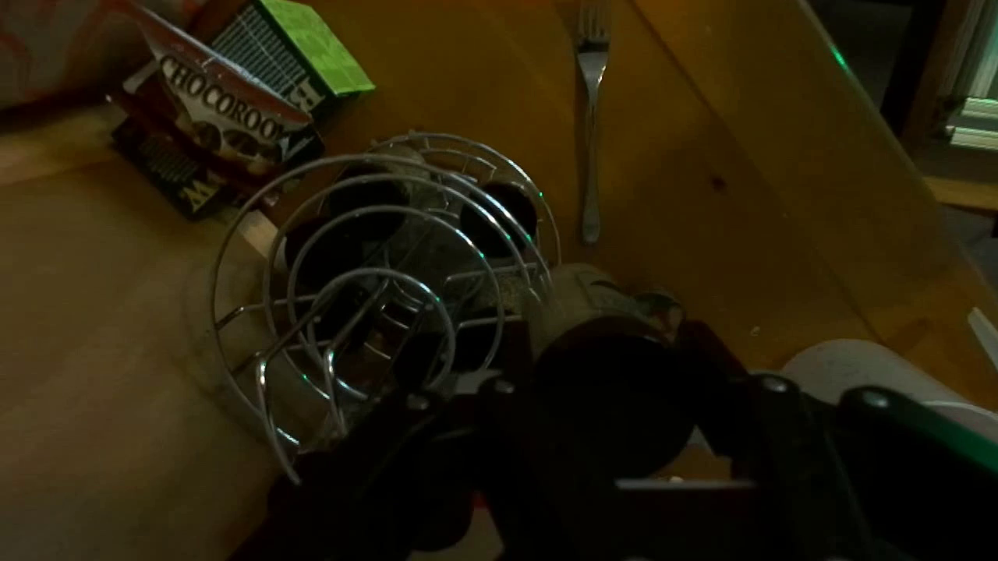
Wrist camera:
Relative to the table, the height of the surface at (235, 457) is 7 in.
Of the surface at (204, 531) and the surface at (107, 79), the surface at (107, 79) is lower.
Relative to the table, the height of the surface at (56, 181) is 5 in.
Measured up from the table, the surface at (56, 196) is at 6 in.
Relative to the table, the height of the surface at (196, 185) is 3 in.
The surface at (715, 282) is 0 in above the table.
